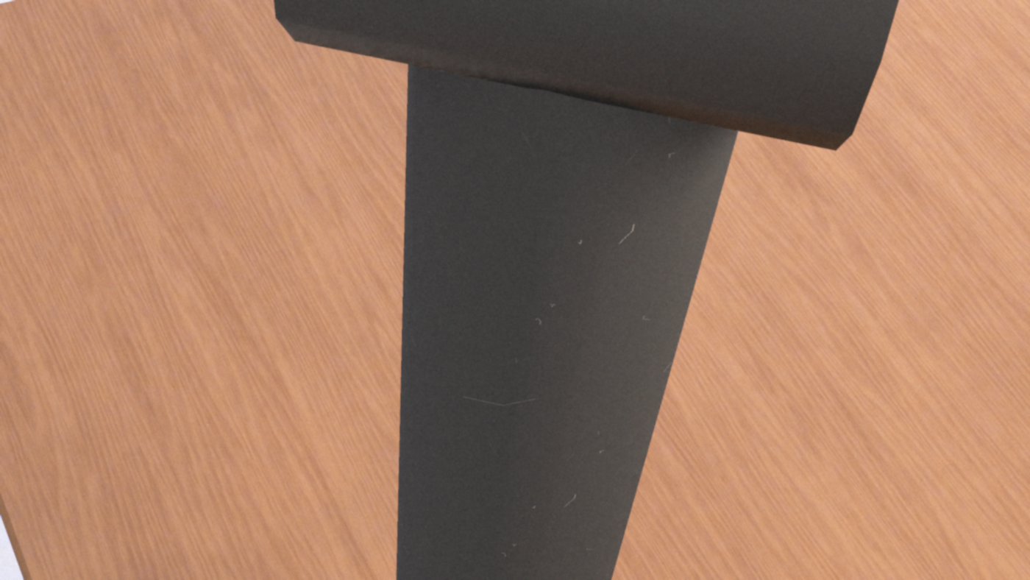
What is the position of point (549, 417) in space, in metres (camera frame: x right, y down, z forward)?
(0.009, 0.034, 0.484)

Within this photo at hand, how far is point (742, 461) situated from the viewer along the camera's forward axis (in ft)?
3.587

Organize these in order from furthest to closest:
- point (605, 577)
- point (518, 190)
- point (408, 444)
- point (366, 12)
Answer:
point (605, 577) > point (408, 444) > point (518, 190) > point (366, 12)

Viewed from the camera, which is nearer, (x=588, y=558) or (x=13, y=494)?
(x=588, y=558)

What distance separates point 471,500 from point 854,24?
25.6 cm

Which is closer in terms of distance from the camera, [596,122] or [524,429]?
[596,122]

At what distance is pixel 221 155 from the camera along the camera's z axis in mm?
1221

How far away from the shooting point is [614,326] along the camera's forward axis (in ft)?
1.469

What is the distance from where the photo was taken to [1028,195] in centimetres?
127.4

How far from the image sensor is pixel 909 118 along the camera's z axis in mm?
1316

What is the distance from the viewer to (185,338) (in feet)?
3.654

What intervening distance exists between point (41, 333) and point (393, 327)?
215 millimetres

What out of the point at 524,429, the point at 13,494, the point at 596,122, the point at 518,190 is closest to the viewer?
the point at 596,122

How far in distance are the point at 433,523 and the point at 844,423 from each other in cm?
59.8

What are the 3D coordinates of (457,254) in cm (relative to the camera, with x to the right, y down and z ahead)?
(-1.4, -0.9, 43.3)

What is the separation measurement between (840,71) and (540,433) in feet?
0.627

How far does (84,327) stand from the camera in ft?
3.647

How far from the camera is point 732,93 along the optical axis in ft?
1.108

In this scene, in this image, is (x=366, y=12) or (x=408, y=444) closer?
(x=366, y=12)

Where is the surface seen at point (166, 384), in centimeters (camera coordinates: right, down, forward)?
(-20.9, 5.7, 108.9)

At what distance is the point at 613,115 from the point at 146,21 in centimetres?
98.8

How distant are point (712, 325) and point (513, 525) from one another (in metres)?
0.634

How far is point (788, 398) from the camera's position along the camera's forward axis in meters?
1.129
